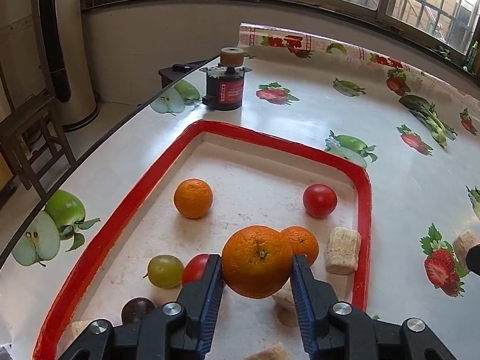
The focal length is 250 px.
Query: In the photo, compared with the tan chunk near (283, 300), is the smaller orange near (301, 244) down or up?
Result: up
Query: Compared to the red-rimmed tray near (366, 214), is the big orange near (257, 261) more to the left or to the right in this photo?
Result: left
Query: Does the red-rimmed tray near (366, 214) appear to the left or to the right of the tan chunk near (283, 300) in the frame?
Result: right
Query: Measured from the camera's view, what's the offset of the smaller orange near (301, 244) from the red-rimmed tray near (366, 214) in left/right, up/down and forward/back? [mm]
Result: 71 left; 19 down; 38 back
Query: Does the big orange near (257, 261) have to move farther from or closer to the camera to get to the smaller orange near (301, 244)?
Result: farther
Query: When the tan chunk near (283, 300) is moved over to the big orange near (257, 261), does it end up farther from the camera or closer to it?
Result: closer
